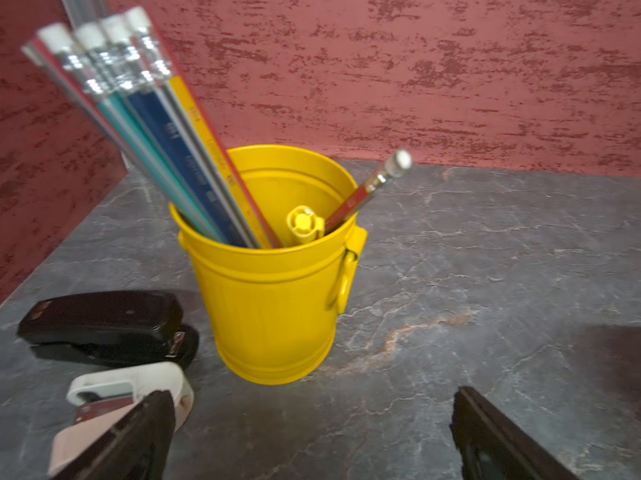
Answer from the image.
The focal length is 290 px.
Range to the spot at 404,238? 12.1 inches.
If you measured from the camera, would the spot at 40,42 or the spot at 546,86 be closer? The spot at 40,42.
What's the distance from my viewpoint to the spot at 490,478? 3.2 inches.
